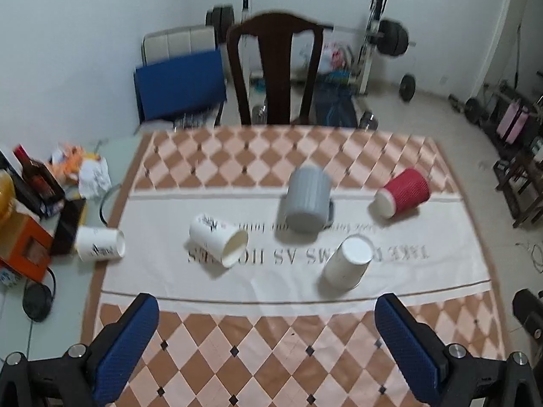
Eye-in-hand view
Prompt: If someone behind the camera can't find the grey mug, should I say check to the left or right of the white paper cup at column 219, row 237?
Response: right

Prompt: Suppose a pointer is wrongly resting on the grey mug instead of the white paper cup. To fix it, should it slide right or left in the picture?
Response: left

